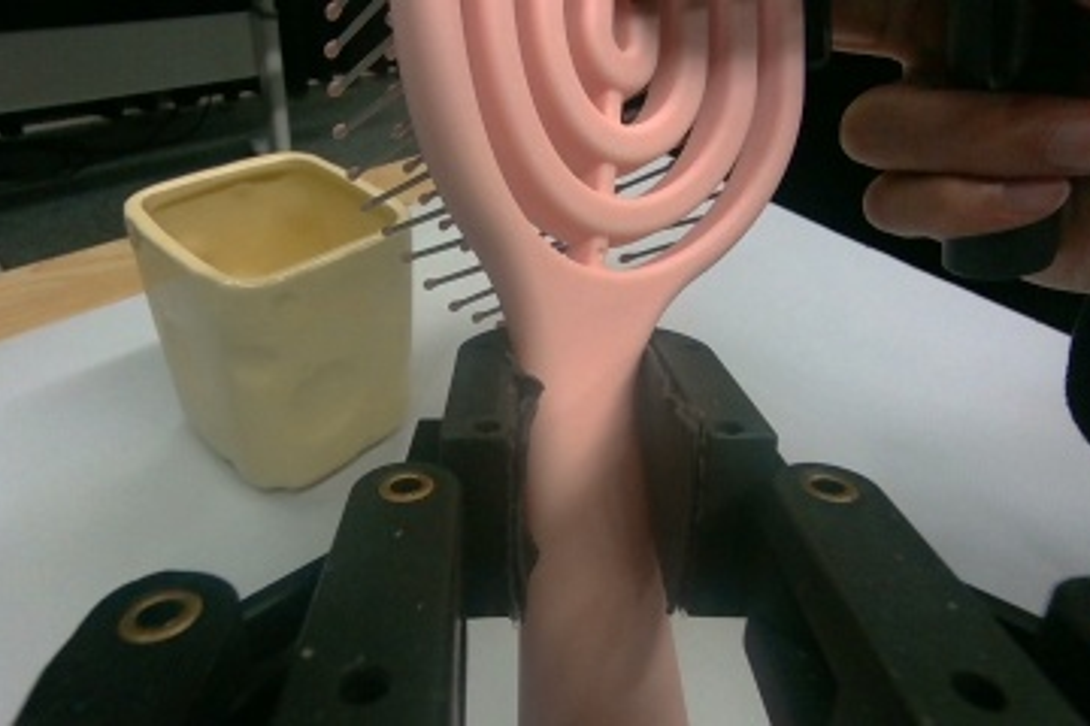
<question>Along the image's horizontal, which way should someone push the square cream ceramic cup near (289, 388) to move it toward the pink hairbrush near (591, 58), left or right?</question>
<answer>right</answer>
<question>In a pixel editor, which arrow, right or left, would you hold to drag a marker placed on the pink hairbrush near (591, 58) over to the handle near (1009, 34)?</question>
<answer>right</answer>
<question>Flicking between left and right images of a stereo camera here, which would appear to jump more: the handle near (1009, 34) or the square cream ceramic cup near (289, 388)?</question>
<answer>the handle</answer>
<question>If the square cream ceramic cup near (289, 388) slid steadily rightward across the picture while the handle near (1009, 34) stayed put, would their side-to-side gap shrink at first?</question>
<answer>yes</answer>
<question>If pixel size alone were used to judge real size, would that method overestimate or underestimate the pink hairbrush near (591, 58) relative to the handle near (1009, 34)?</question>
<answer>overestimate</answer>
